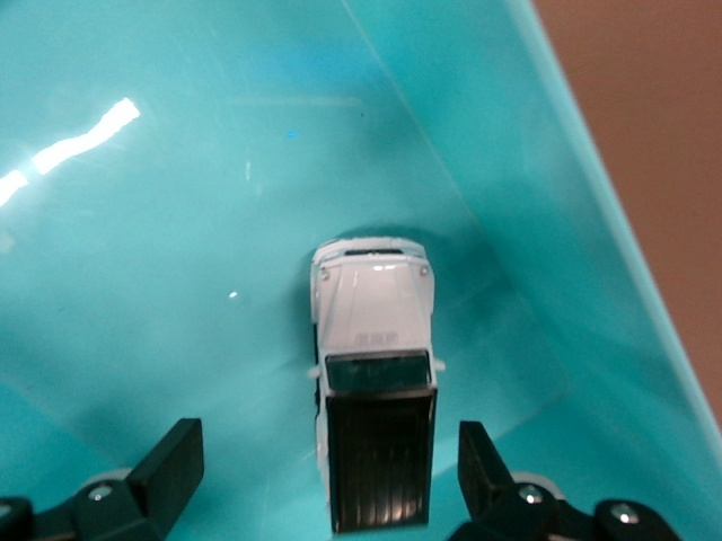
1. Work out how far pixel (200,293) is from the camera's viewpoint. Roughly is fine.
20 centimetres.
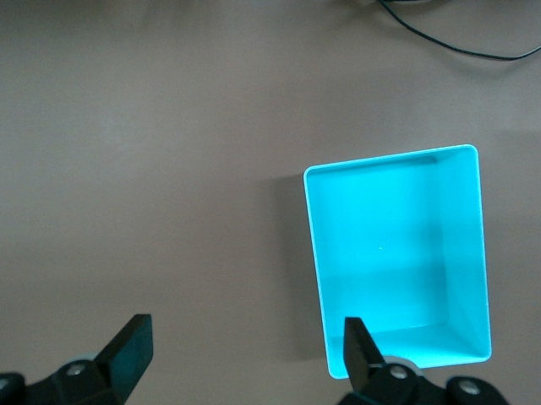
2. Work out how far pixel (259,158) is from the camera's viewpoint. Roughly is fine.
55 centimetres.
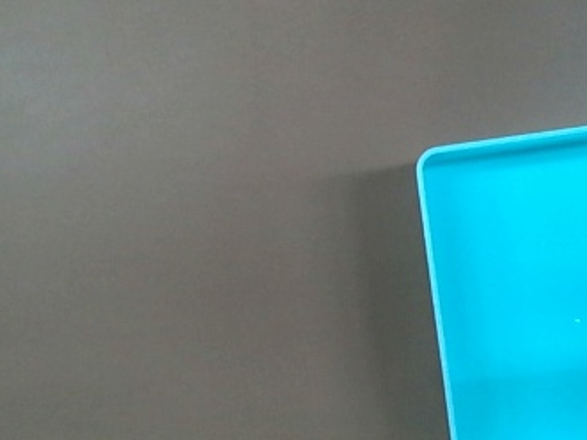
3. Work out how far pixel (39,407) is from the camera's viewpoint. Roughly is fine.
60 centimetres.
